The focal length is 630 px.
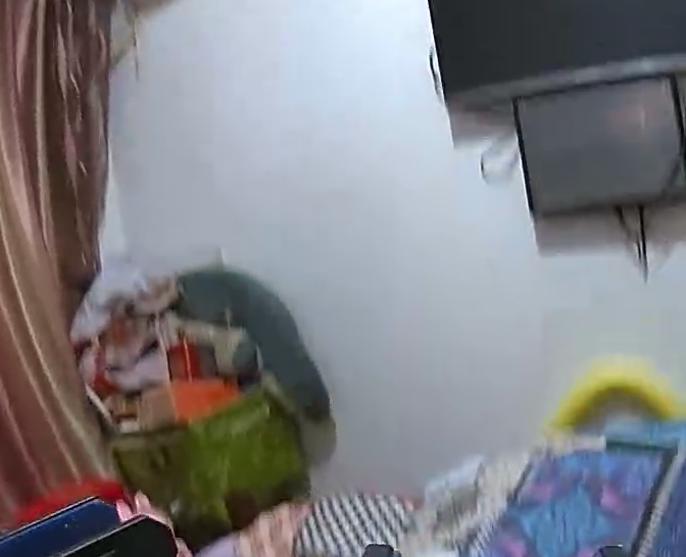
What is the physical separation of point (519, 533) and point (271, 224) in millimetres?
1429

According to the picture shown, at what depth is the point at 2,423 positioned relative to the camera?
5.381ft

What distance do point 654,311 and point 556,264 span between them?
0.271 meters

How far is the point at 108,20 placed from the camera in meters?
2.245

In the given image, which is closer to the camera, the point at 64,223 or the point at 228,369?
the point at 228,369

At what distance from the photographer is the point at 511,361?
5.248 ft

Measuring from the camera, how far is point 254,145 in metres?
1.961

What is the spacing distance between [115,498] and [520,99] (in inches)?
49.11

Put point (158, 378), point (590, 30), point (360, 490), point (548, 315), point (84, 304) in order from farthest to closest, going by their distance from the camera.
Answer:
point (84, 304)
point (360, 490)
point (158, 378)
point (548, 315)
point (590, 30)

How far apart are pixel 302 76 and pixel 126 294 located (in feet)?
3.008

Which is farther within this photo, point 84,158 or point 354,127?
point 84,158

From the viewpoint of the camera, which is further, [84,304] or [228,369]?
[84,304]

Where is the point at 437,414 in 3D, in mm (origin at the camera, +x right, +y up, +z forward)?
(264, -382, 1733)

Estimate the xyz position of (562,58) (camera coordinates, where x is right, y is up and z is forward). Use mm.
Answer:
(484, 540, 1374)

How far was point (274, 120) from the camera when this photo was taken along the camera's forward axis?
1914 millimetres

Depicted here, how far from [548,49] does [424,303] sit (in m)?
0.749

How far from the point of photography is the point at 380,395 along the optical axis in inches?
71.85

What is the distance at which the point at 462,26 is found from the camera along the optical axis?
4.899ft

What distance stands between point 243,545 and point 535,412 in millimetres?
833

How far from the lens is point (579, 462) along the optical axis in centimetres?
74.6

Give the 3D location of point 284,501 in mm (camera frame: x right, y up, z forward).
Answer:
(-196, -667, 1847)

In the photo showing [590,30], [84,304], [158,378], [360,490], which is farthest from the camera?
[84,304]

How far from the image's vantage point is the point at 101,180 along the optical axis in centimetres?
223.3
